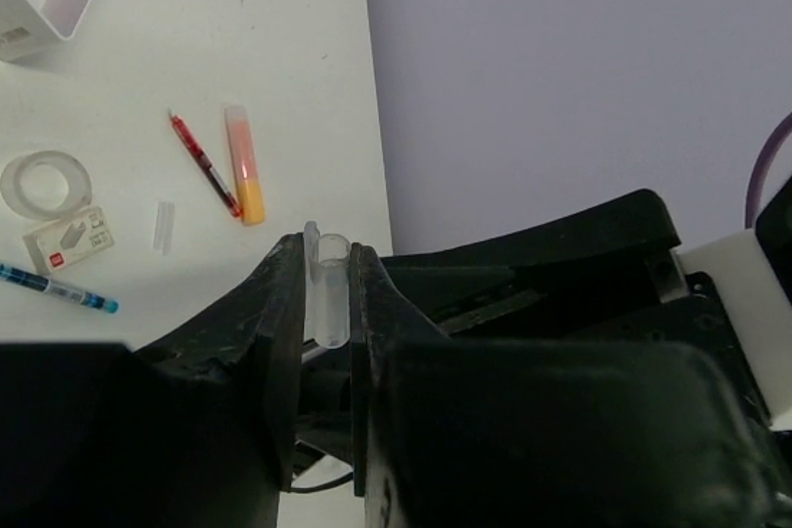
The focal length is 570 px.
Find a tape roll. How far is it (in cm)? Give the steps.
Pixel: (26, 200)
Opposite edges: (37, 152), (53, 219)
Size in the image = sqrt((53 - 37)**2 + (219 - 152)**2) = 69 px
True size ~ 4.7 cm
Depth = focal length * true size / size in the image = 570 * 4.7 / 69 = 38.8 cm
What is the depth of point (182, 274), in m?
0.490
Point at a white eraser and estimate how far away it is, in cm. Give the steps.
Pixel: (58, 246)
Opposite edges: (32, 256), (106, 224)
Size in the image = sqrt((106 - 32)**2 + (256 - 224)**2) = 81 px
True size ~ 5.3 cm
Depth = focal length * true size / size in the image = 570 * 5.3 / 81 = 37.3 cm
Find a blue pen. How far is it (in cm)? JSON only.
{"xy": [42, 284], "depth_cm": 38.0}
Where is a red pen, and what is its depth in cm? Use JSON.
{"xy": [180, 126], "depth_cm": 49.8}
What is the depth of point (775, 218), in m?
0.156
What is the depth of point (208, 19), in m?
0.546
